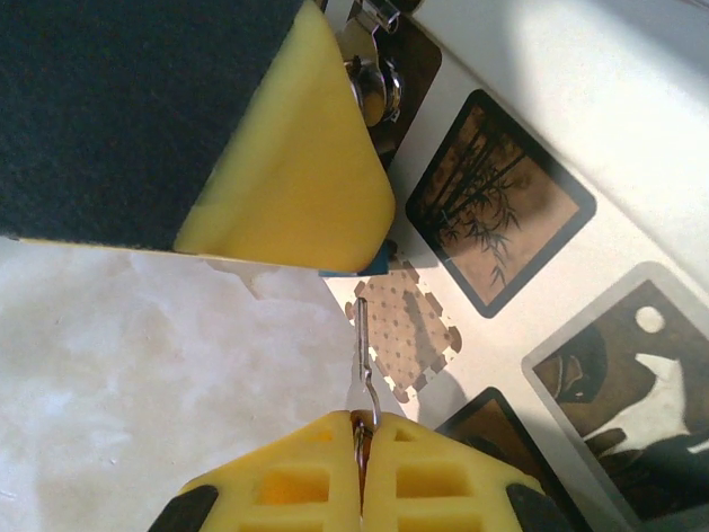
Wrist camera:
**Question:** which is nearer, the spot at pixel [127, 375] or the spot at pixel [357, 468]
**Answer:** The spot at pixel [357, 468].

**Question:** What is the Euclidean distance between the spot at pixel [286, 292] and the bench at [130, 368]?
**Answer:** Approx. 7.1 centimeters.

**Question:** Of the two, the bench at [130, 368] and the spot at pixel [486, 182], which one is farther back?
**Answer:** The bench at [130, 368].

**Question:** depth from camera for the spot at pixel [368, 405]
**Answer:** Approx. 8.9 centimeters.

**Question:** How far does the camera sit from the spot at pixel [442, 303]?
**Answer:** Approx. 9.3 centimeters.

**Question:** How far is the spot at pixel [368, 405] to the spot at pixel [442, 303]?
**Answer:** Approx. 2.6 centimeters.

